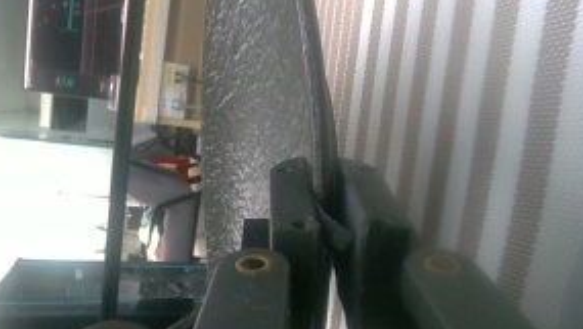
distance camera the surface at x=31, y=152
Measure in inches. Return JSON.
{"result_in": 166.4}

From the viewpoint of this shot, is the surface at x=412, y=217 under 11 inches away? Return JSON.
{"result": true}

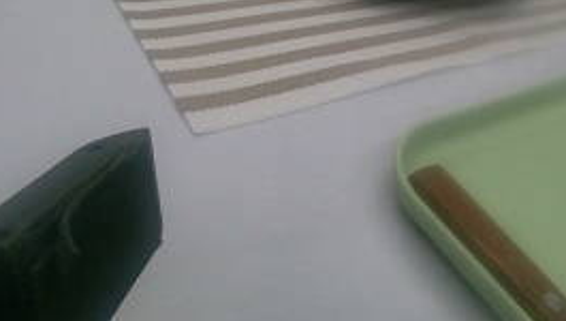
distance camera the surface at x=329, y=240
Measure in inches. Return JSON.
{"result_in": 6.3}

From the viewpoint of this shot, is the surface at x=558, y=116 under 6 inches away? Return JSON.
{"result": false}

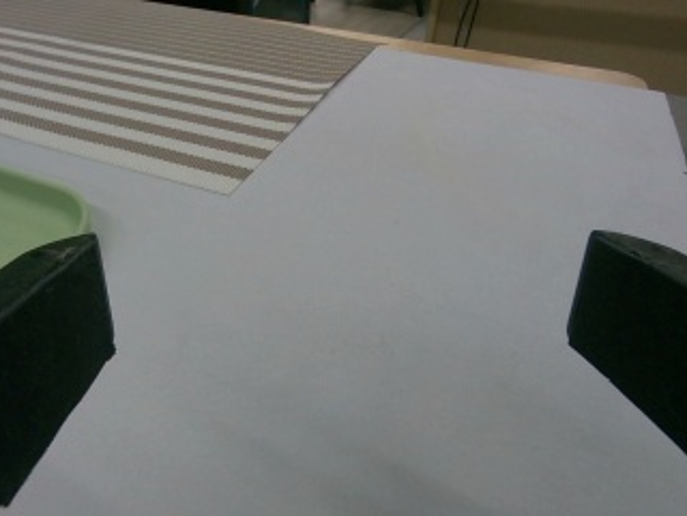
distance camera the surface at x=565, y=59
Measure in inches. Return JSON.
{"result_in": 54.7}

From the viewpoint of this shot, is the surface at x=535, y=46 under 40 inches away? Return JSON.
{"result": false}

